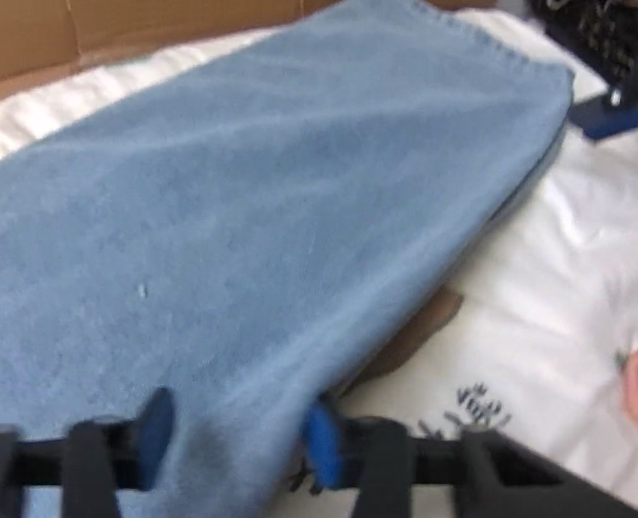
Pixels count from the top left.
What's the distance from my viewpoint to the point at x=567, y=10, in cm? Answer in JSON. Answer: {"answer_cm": 39.9}
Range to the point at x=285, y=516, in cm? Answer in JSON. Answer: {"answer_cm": 13.4}
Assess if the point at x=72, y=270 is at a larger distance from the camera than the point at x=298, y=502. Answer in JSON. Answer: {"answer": true}
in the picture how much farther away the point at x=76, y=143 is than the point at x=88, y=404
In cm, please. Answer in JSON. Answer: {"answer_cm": 7.4}
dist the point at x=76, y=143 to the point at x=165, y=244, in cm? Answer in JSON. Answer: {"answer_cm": 8.7}
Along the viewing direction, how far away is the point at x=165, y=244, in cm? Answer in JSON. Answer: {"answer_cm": 18.0}
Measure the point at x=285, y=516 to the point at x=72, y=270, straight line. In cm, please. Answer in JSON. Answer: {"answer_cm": 11.9}
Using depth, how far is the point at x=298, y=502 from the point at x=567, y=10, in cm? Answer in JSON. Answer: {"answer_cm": 49.9}
